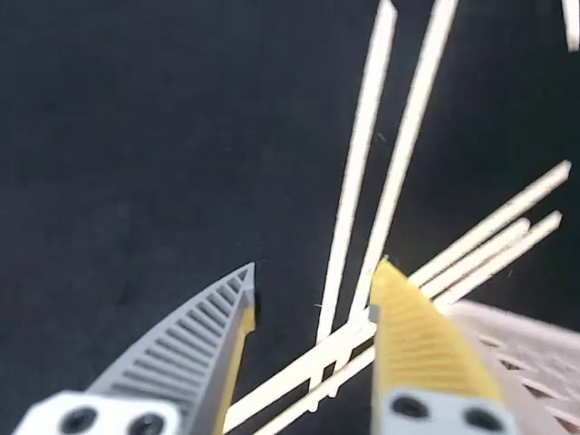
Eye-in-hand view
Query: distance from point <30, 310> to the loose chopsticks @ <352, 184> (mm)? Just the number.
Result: 166
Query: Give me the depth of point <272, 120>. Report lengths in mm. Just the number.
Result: 187
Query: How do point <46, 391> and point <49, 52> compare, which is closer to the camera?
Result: point <49, 52>
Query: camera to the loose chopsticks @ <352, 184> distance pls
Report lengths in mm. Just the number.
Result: 192
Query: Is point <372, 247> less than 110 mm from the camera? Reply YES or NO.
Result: NO
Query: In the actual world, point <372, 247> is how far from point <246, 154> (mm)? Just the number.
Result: 75
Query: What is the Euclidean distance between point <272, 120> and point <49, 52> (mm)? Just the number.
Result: 100
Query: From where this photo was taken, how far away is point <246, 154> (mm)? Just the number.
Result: 189
